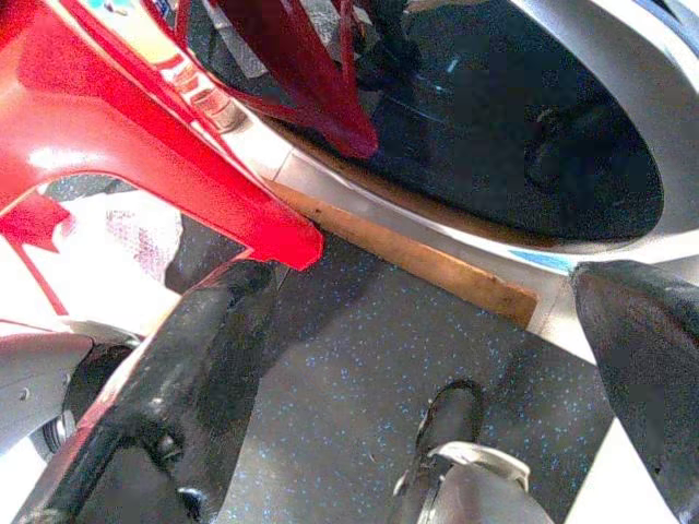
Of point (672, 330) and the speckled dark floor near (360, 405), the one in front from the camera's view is point (672, 330).
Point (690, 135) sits 176 mm from the camera.
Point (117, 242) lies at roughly 711 mm from the camera.
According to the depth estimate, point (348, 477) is 600 mm from the camera.
